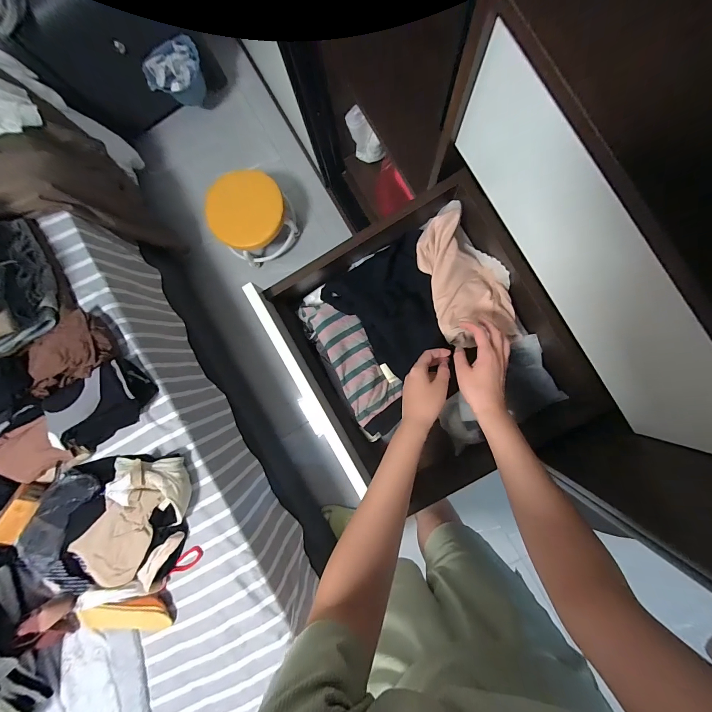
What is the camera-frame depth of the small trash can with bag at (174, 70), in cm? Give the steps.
Opposite edges: (182, 33), (182, 105)
Physical size across the line of sight ≈ 24.4 cm
Size in the image = 105 − 33 = 72 px
Focal length ≈ 320 px
Distance from the camera = focal length × physical size / size in the image = 320 × 24.4 / 72 = 108.4 cm
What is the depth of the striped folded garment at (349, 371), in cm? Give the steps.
Opposite edges: (308, 304), (390, 435)
Physical size across the line of sight ≈ 27.1 cm
Size in the image = √((390 − 308)² + (435 − 304)²) = 155 px
Distance from the camera = focal length × physical size / size in the image = 320 × 27.1 / 155 = 55.9 cm
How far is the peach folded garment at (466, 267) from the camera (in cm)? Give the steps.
Opposite edges: (459, 200), (506, 335)
Physical size across the line of sight ≈ 24.5 cm
Size in the image = √((506 − 459)² + (335 − 200)²) = 143 px
Distance from the camera = focal length × physical size / size in the image = 320 × 24.5 / 143 = 54.8 cm
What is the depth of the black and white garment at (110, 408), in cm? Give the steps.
Opposite edges: (66, 449), (145, 371)
Physical size across the line of sight ≈ 25.1 cm
Size in the image = √((145 − 66)² + (449 − 371)²) = 111 px
Distance from the camera = focal length × physical size / size in the image = 320 × 25.1 / 111 = 72.4 cm
